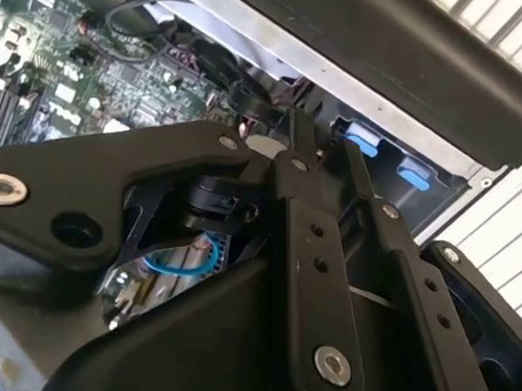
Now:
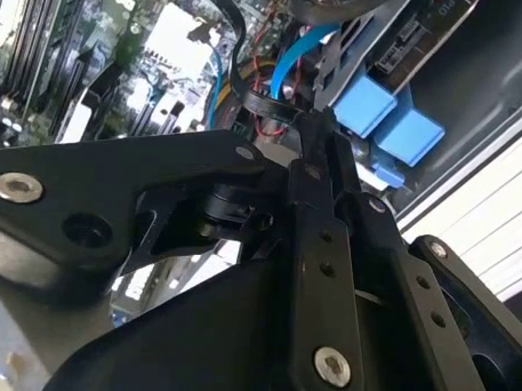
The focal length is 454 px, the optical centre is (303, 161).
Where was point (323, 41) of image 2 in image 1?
hidden
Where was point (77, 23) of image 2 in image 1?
[27, 135]
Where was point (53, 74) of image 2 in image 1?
hidden
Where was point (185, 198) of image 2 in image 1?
on the gripper
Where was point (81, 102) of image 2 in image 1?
hidden
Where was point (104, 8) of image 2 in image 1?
[52, 123]
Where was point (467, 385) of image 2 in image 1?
on the gripper
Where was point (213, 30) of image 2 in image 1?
hidden
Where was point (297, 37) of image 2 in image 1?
hidden
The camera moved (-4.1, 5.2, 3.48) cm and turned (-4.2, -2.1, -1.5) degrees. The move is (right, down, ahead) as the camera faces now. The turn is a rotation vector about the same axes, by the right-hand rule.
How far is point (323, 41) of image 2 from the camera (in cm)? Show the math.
In image 1: hidden, so can't triangulate
Depth by eye ≈ 28.8 cm
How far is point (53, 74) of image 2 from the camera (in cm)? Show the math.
In image 1: hidden, so can't triangulate
Depth by eye ≈ 36.2 cm
